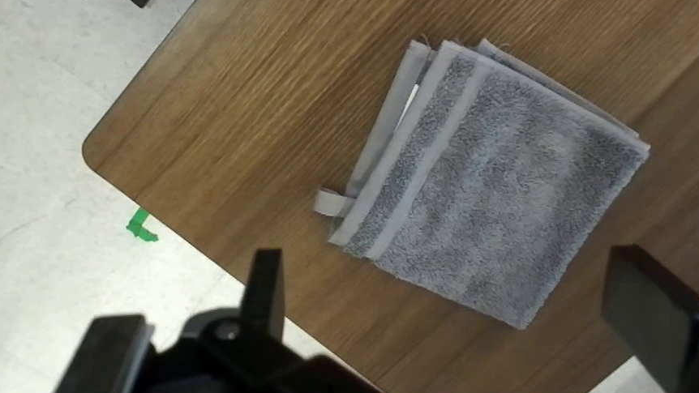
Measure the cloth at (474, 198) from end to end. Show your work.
Physical size ~ 18.3 cm
Edges: (419, 285), (551, 79)
Size in the image = sqrt((551 - 419)**2 + (285 - 79)**2) = 245 px
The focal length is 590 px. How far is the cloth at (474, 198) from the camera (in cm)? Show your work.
Depth = focal length * physical size / size in the image = 590 * 18.3 / 245 = 44.1 cm
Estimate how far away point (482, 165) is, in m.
0.439
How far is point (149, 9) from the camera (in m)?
1.044
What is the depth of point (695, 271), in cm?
46.8
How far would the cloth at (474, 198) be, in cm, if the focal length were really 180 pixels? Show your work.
Depth = focal length * physical size / size in the image = 180 * 18.3 / 245 = 13.4 cm
